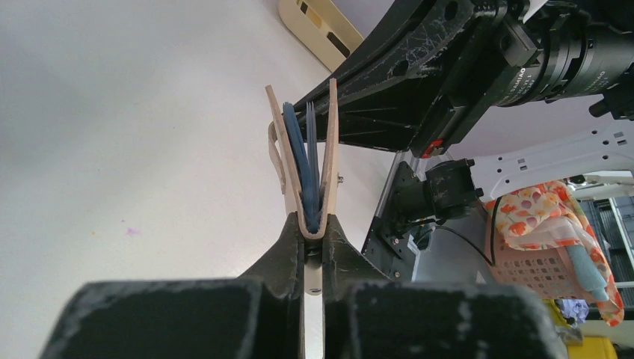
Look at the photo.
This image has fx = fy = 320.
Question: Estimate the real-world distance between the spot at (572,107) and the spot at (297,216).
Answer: Around 79.5 cm.

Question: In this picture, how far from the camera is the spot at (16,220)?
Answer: Approximately 23.5 cm.

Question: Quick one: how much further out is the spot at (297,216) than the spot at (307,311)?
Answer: Close to 4.6 cm.

